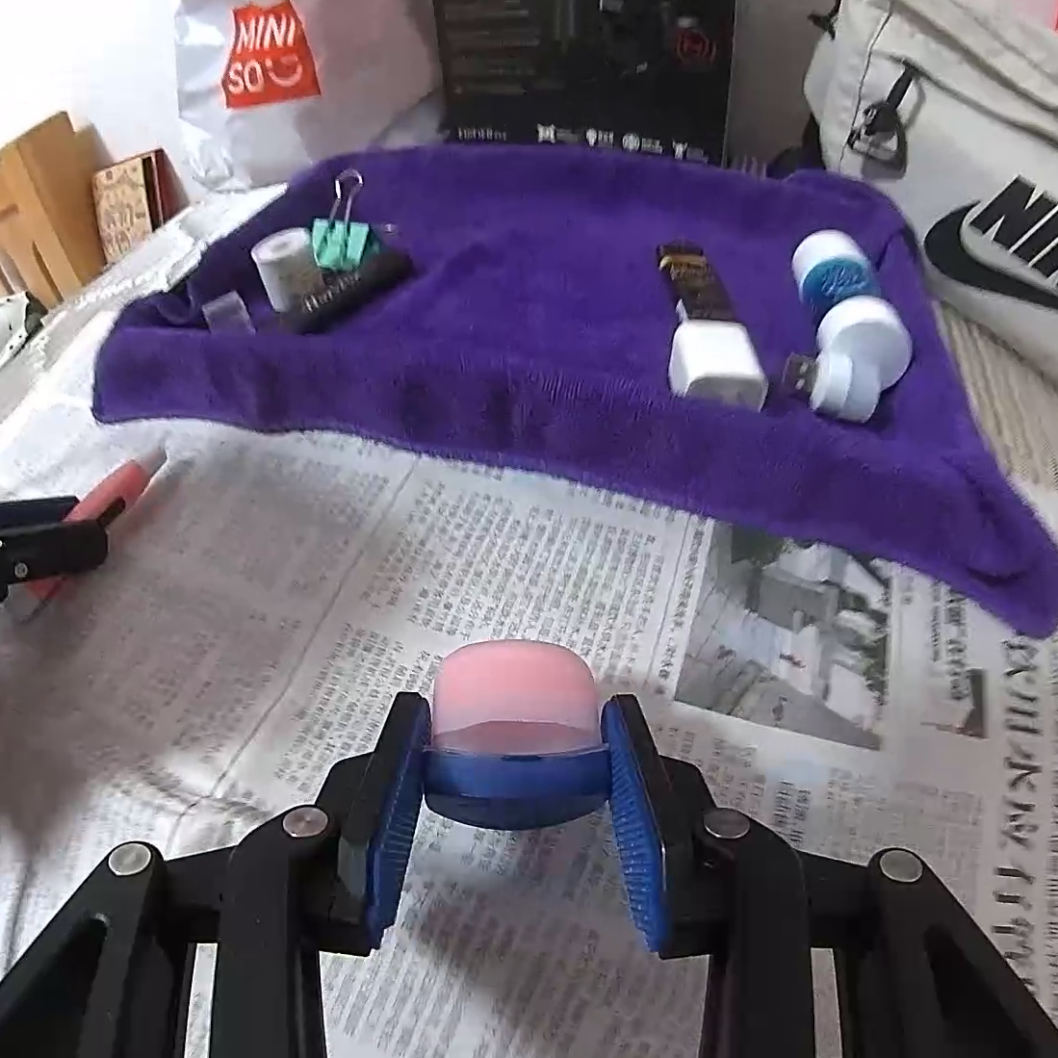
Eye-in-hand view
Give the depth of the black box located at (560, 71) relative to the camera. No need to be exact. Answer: 30 cm.
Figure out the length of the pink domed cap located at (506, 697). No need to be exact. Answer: 3 cm.
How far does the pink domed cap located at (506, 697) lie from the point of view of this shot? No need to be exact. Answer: 11 cm.
